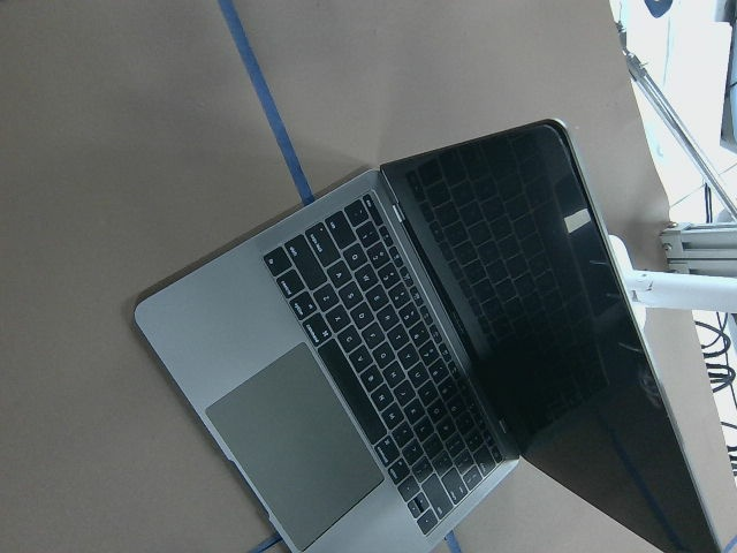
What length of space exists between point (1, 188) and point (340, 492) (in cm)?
31.3

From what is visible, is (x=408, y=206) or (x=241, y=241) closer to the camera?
(x=241, y=241)

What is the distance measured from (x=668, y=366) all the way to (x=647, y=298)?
0.156 meters

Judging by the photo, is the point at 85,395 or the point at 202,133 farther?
the point at 202,133

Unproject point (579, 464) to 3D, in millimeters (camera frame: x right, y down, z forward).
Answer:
(160, 141, 408)

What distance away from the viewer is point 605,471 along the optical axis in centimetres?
37.8

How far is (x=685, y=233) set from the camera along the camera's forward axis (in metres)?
0.577

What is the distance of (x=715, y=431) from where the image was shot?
674mm

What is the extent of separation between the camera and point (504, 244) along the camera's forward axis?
33.6 centimetres

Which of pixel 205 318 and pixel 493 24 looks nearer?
pixel 205 318

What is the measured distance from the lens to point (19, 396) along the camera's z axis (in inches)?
12.68

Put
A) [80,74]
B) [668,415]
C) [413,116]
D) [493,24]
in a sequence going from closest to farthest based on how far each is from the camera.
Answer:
[668,415], [80,74], [413,116], [493,24]

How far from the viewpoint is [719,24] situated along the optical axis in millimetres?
803

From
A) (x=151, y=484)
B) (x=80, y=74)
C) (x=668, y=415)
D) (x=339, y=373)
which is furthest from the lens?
(x=339, y=373)

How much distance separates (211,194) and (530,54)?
335mm

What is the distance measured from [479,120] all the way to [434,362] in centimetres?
22.0

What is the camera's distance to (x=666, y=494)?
324 millimetres

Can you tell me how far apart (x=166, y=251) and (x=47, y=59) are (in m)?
0.135

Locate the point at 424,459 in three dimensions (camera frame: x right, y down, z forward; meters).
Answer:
(0.047, 0.153, 0.456)

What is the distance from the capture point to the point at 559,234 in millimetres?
286

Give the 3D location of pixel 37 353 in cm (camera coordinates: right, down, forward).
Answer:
(-20.2, 4.5, 32.6)

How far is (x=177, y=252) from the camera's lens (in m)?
0.363

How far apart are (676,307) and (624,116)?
216 mm
